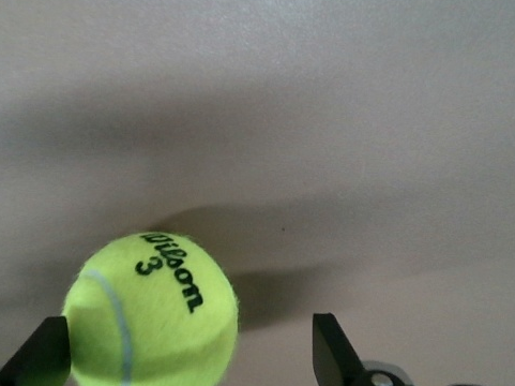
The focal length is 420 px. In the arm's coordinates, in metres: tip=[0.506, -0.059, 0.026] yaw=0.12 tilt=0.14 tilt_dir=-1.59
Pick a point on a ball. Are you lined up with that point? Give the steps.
Ball: pixel (152, 323)
Where the gripper would land: (191, 325)
Offset right in the image ≈ -0.011 m
Offset up in the image ≈ 0.019 m
Image right, in the arm's axes = (cos(yaw), sin(yaw)) = (cos(0.12), sin(0.12)) = (0.993, 0.120)
Image up, in the arm's axes = (-sin(yaw), cos(yaw)) = (-0.120, 0.993)
Move = offset right * image right + offset up * image up = -0.011 * (0.993, 0.120) + 0.019 * (-0.120, 0.993) = (-0.013, 0.018) m
New position = tip + move = (0.506, -0.059) + (-0.013, 0.018) = (0.493, -0.041) m
Distance to move = sqrt((-0.013)^2 + 0.018^2) = 0.022 m
Lined up (within 0.02 m)? 0.022 >= 0.02, so no
